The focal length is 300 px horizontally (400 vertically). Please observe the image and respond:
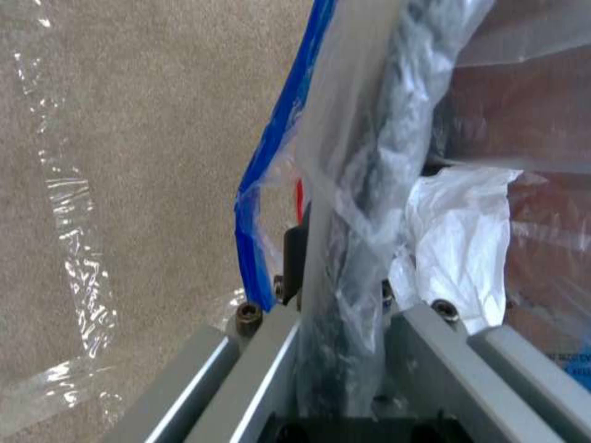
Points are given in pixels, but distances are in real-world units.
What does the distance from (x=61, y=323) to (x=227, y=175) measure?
25.5cm

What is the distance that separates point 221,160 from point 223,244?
0.094 m

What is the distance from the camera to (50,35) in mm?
375

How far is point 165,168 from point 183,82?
0.097 m

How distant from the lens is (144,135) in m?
0.408

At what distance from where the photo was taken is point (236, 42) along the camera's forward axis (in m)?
0.455

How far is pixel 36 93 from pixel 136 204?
15.2 cm

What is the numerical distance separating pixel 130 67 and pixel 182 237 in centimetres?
18.6

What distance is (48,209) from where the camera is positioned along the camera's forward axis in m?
0.370

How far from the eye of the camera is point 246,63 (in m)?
0.460

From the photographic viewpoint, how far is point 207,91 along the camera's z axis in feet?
1.440

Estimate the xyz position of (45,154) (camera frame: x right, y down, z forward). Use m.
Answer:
(-0.313, -0.063, 0.370)

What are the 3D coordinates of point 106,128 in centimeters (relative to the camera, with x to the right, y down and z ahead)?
(-25.0, -9.2, 39.3)

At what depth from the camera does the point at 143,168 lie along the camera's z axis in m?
0.407

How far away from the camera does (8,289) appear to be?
1.183 feet

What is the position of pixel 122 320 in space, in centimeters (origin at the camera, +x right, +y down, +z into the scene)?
(-23.0, 9.9, 39.6)

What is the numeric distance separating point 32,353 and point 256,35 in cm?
44.0

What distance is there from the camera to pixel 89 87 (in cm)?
38.8
